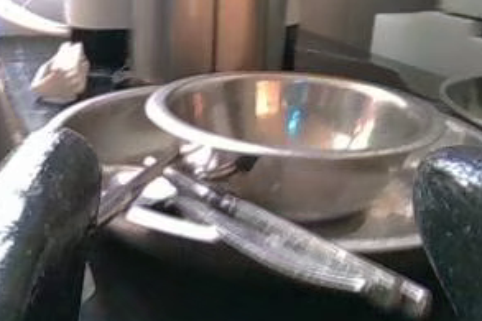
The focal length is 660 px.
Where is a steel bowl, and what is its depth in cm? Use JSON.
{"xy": [288, 129], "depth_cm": 31.9}
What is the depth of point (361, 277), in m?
0.162
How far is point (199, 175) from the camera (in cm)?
27.6
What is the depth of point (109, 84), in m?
0.496
